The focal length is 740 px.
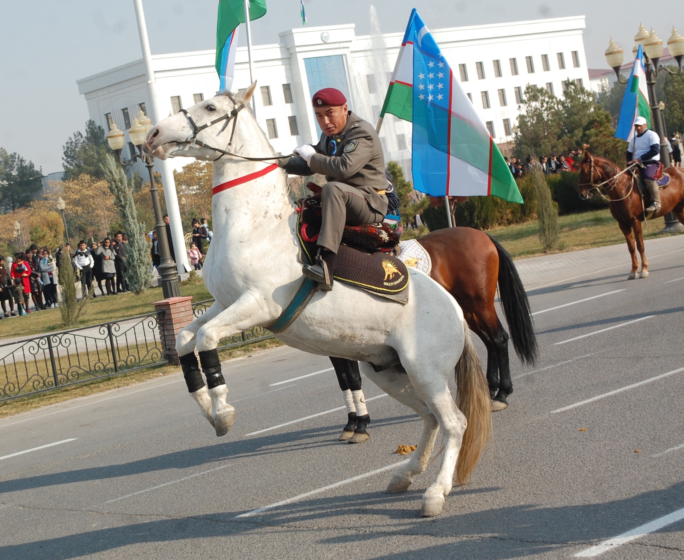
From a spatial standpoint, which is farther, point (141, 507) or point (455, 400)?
point (455, 400)

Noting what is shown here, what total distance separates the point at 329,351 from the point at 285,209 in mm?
1025

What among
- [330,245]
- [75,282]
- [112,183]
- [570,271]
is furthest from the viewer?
[112,183]

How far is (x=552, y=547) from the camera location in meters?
4.14

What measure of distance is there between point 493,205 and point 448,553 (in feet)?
93.1

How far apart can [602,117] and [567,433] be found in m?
29.4

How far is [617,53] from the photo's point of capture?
23.4 metres

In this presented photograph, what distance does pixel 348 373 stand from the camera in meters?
7.39

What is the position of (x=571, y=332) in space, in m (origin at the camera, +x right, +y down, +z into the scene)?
(3.48, 0.79, 11.29)

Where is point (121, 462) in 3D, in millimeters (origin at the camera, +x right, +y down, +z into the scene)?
(-2375, 1968, 8031)

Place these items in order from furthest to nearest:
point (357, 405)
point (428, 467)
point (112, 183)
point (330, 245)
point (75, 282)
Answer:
point (112, 183), point (75, 282), point (357, 405), point (428, 467), point (330, 245)

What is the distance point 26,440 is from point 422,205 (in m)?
22.1

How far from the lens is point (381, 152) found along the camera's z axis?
525 centimetres

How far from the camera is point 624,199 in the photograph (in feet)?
52.7

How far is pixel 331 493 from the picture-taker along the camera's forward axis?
5754 mm

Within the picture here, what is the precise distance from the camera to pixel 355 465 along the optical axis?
6406 millimetres

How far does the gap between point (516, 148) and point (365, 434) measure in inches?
2630

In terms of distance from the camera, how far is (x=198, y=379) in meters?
5.08

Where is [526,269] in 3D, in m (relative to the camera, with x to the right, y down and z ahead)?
(5.23, -0.28, 21.05)

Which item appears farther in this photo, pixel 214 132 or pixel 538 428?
pixel 538 428

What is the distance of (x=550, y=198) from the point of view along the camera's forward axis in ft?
79.3

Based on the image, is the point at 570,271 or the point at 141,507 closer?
the point at 141,507

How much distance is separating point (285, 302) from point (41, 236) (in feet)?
233
